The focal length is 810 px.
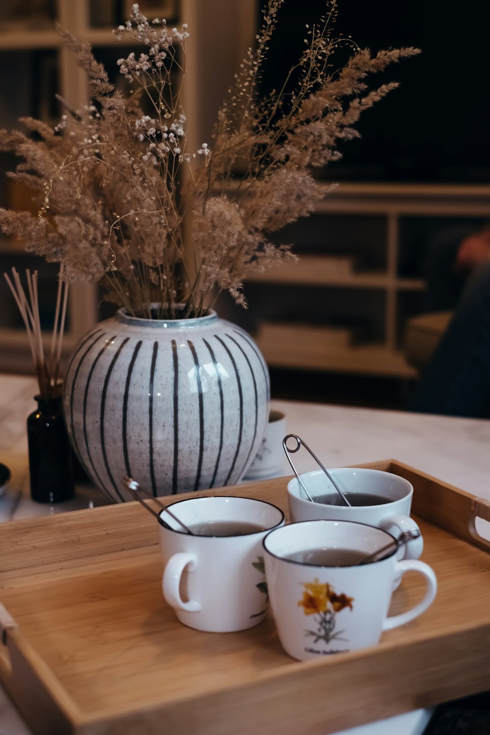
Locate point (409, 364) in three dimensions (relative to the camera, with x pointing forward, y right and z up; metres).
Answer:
(2.87, 0.59, 0.01)

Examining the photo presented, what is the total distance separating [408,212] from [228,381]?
255 centimetres

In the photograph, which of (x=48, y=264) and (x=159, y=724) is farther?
(x=48, y=264)

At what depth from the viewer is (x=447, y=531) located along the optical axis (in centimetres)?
81

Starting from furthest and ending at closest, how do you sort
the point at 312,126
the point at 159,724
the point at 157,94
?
the point at 157,94 > the point at 312,126 > the point at 159,724

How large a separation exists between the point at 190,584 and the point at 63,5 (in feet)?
10.4

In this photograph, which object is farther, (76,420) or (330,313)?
(330,313)

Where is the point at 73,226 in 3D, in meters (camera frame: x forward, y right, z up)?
(0.72, -0.15, 0.13)

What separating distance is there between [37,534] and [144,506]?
0.33 ft

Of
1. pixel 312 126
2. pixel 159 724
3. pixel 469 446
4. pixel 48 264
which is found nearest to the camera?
pixel 159 724

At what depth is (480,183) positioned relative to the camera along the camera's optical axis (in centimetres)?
320

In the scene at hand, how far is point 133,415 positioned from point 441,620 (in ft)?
1.13

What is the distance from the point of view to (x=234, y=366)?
0.82 metres

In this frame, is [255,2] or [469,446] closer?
[469,446]

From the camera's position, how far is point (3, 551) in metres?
0.71

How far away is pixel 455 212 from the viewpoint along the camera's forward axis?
10.2ft

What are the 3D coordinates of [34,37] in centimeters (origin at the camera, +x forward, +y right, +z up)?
(332, -87, 135)

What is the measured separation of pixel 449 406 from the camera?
190 centimetres

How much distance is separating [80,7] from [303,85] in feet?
9.25

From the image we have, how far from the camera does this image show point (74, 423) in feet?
2.74

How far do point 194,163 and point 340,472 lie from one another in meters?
2.48

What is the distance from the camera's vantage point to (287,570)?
1.73ft

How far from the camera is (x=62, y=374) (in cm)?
128
